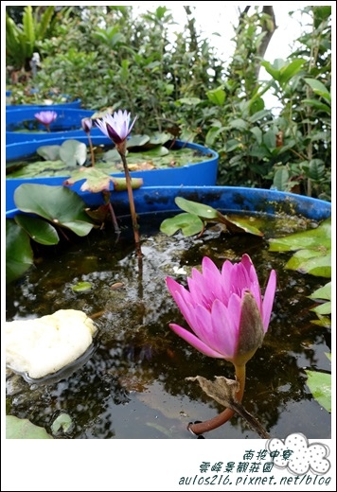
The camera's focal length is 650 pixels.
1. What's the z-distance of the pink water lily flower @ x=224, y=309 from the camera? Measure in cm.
69.1
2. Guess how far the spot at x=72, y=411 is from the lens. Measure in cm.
85.5
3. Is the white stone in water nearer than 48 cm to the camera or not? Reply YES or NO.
NO
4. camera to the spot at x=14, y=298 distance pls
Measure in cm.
111.3
